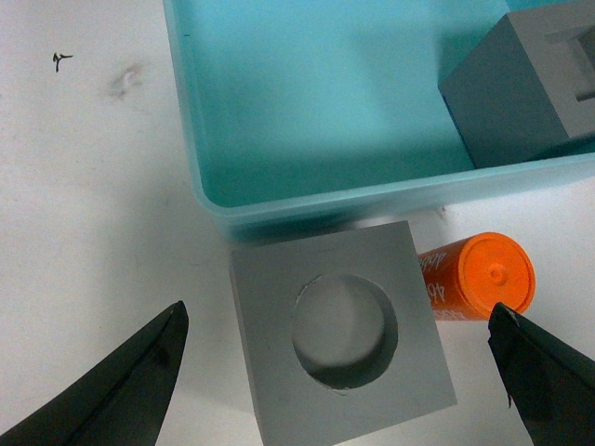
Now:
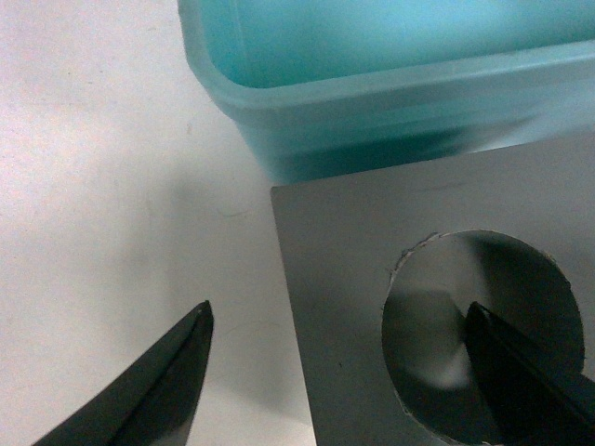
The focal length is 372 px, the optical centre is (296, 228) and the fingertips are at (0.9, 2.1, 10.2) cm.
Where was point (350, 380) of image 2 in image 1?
[274, 356]
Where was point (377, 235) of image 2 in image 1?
[289, 277]
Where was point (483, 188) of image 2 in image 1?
[346, 251]
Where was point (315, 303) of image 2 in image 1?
[254, 315]
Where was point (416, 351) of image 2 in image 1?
[311, 342]
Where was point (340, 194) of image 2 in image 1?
[270, 255]
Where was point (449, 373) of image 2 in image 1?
[330, 356]
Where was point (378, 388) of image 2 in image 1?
[290, 361]
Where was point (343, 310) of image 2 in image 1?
[270, 318]
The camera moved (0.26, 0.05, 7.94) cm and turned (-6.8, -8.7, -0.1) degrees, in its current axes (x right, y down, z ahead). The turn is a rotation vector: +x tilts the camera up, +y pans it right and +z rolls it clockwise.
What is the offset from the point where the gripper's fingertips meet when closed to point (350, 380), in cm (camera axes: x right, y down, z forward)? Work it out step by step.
Match in image 1: (274, 356)
Lens distortion: small
With the camera's turn undone = (274, 356) rotated by (6.8, 8.7, 0.1) degrees = (330, 309)
Disparity in y = 309 − 380 = -71 px
Pixels from centre = 309 − 228 = 81 px
Depth = (focal length × move down − pixels from centre × move ahead) / disparity = (372 × 0.05 − 81 × 7.94) / (-71) = (18.6 − 643.14) / (-71) = -624.54 / (-71) = 8.8 cm
Right of the camera = (x − centre x) × depth / focal length = (350 − 296) × 8.8 / 372 = 1.3 cm
Down from the camera = (y − centre y) × depth / focal length = (380 − 228) × 8.8 / 372 = 3.6 cm
Offset = (right, down, depth) − fingertips = (1.3, 3.6, 8.8) − (0.9, 2.1, 10.2) = (0.4, 1.5, -1.4) cm
Between the fingers? yes
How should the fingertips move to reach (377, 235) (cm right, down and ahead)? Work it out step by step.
Match in image 1: (289, 277)
Lens distortion: small
With the camera's turn undone = (289, 277) rotated by (6.8, 8.7, 0.1) degrees = (346, 233)
Disparity in x = 346 − 377 = -31 px
Pixels from centre = 346 − 296 = 50 px
Depth = (focal length × move right − pixels from centre × move ahead) / disparity = (372 × 0.26 − 50 × 7.94) / (-31) = (96.72 − 397) / (-31) = -300.28 / (-31) = 9.7 cm
Right of the camera = (x − centre x) × depth / focal length = (377 − 296) × 9.7 / 372 = 2.1 cm
Down from the camera = (y − centre y) × depth / focal length = (235 − 228) × 9.7 / 372 = 0.2 cm
Offset = (right, down, depth) − fingertips = (2.1, 0.2, 9.7) − (0.9, 2.1, 10.2) = (1.2, -1.9, -0.5) cm
Between the fingers? no
